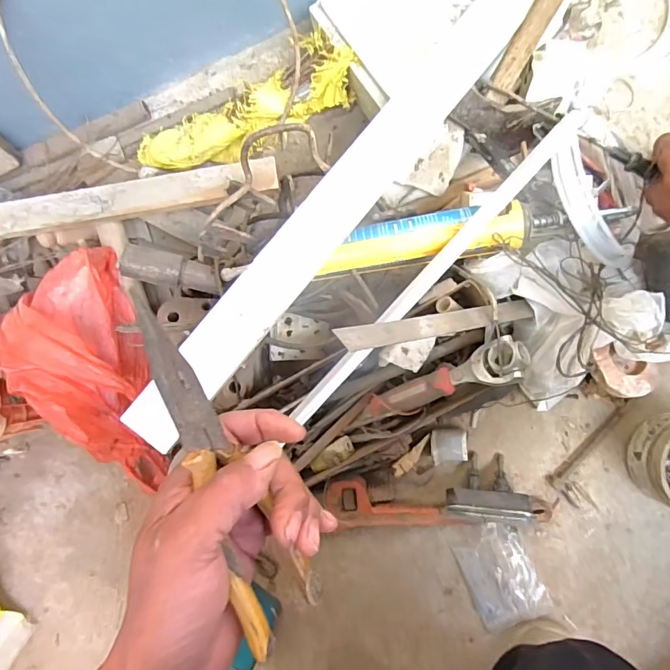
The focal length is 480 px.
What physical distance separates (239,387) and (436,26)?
0.476m

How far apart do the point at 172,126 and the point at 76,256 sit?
0.800 feet

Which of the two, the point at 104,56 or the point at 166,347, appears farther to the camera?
the point at 104,56

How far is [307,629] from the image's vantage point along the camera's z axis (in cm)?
60.1

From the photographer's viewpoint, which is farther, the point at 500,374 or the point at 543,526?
the point at 543,526

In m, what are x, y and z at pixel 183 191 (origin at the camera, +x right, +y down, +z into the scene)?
(-0.176, -0.167, 0.558)

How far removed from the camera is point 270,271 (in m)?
0.462

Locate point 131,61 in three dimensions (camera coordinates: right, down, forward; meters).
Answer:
(-0.269, -0.362, 0.635)

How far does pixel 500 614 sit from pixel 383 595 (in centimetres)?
14.3

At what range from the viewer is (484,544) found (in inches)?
22.86

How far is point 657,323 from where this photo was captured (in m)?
0.519

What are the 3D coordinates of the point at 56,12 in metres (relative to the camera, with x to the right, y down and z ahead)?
(-0.307, -0.355, 0.530)

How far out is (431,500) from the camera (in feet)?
1.943

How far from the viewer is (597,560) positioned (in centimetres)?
57.0

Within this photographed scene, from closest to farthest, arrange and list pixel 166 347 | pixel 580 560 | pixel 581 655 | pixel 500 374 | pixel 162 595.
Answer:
pixel 162 595
pixel 166 347
pixel 581 655
pixel 500 374
pixel 580 560

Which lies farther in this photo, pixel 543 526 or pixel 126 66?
pixel 126 66

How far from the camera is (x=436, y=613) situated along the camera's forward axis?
23.33 inches

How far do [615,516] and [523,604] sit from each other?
0.153 metres

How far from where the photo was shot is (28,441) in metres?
0.679

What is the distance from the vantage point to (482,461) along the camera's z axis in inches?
23.20

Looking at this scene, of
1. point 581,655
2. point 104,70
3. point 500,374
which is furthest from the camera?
point 104,70

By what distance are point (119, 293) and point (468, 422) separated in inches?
18.24

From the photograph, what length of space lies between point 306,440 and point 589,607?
15.64 inches
